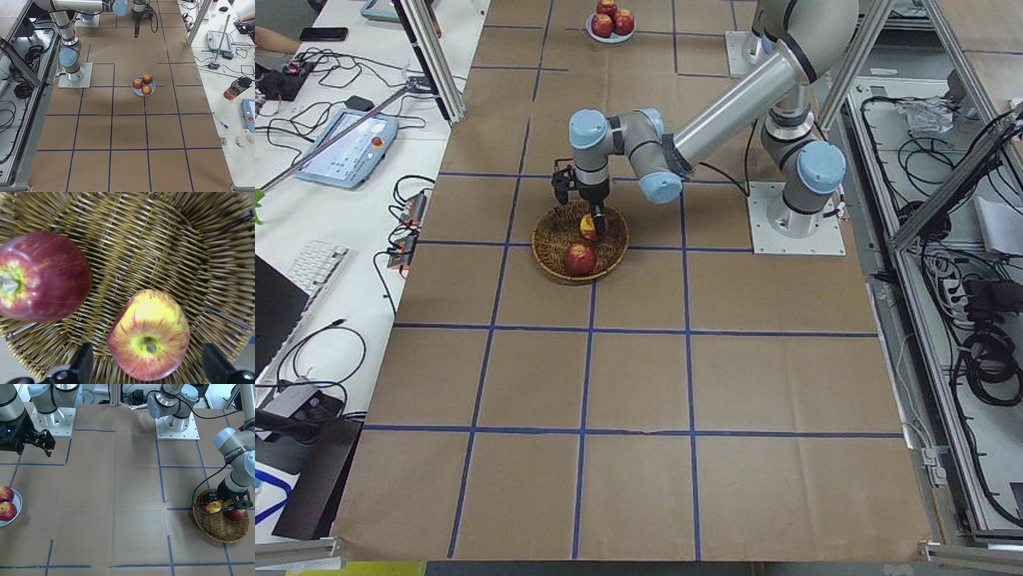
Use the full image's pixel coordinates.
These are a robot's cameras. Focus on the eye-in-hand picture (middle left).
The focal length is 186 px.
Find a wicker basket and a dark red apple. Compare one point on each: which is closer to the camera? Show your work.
Wicker basket: at (159, 244), depth ≈ 19.7 cm
Dark red apple: at (42, 276), depth ≈ 12.5 cm
Compare the depths: 12.5 < 19.7
Closer to the camera: dark red apple
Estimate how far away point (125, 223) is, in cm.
19.3
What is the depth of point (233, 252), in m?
0.17
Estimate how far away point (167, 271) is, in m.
0.20
